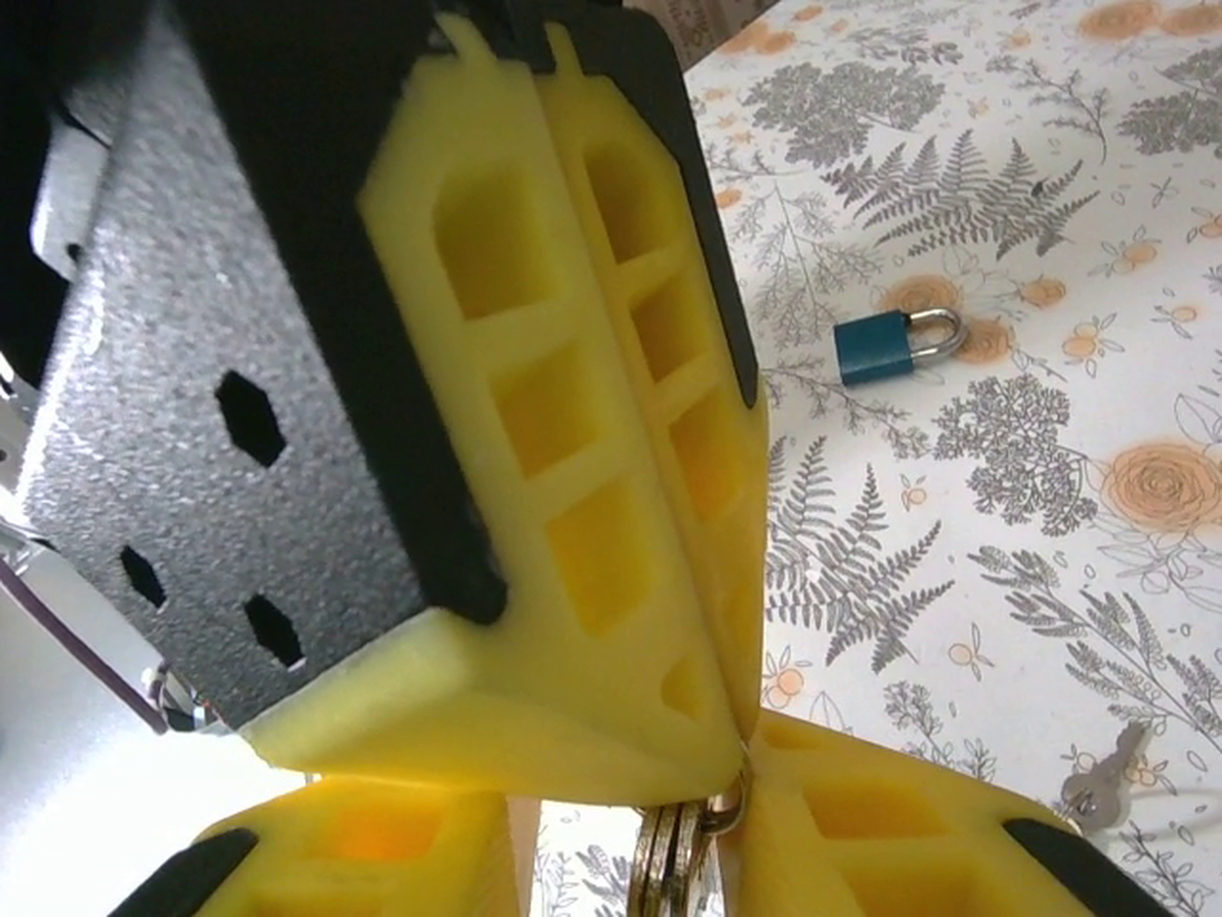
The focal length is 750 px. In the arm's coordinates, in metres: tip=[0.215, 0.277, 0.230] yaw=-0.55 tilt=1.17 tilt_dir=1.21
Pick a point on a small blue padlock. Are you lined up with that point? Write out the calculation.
Small blue padlock: at (875, 352)
Spot straight below the gripper: (626, 742)
Offset right in the image ≈ 0.054 m
Offset up in the image ≈ 0.239 m
Image right, in the arm's axes = (cos(yaw), sin(yaw)) = (cos(-0.55), sin(-0.55)) = (0.853, -0.523)
Image up, in the arm's axes = (-sin(yaw), cos(yaw)) = (0.523, 0.853)
Move = offset right × image right + offset up × image up = 0.054 × (0.853, -0.523) + 0.239 × (0.523, 0.853) = (0.171, 0.176) m
Target = tip + move = (0.215, 0.277) + (0.171, 0.176) = (0.386, 0.453) m
Distance to move = √(0.171² + 0.176²) = 0.245 m
Lined up (within 0.02 m)? 0.245 ≥ 0.02, so no
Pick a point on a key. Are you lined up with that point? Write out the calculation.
Key: at (1093, 793)
Spot straight below the gripper: (626, 742)
Offset right in the image ≈ 0.075 m
Offset up in the image ≈ 0.036 m (as if seen from straight overhead; perspective puts the point's pixel below the landing spot)
Image right, in the arm's axes = (cos(yaw), sin(yaw)) = (cos(-0.55), sin(-0.55)) = (0.853, -0.523)
Image up, in the arm's axes = (-sin(yaw), cos(yaw)) = (0.523, 0.853)
Move = offset right × image right + offset up × image up = 0.075 × (0.853, -0.523) + 0.036 × (0.523, 0.853) = (0.083, -0.009) m
Target = tip + move = (0.215, 0.277) + (0.083, -0.009) = (0.298, 0.268) m
Distance to move = √(0.083² + (-0.009)²) = 0.083 m
Lined up (within 0.02 m)? 0.083 ≥ 0.02, so no
